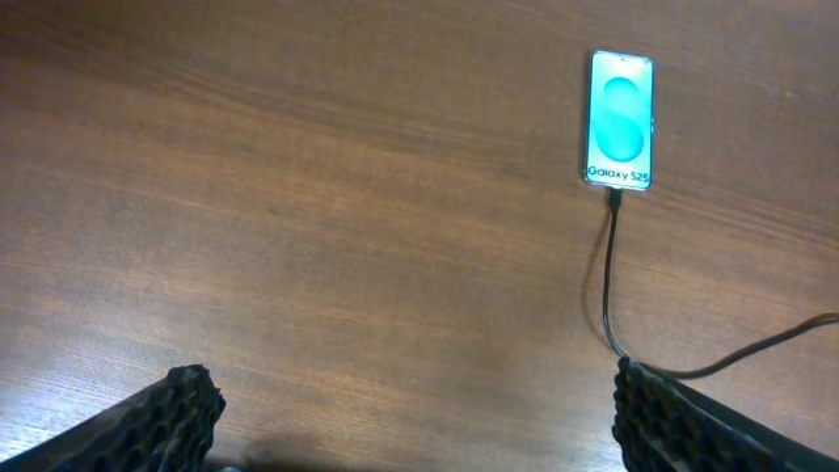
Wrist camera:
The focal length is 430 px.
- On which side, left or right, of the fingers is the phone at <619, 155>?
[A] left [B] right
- B
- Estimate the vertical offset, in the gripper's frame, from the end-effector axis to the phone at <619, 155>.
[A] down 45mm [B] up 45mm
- A
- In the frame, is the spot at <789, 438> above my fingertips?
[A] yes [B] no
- B
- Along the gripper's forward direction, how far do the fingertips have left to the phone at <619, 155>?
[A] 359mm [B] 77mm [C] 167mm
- A
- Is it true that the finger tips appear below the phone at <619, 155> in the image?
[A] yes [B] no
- A
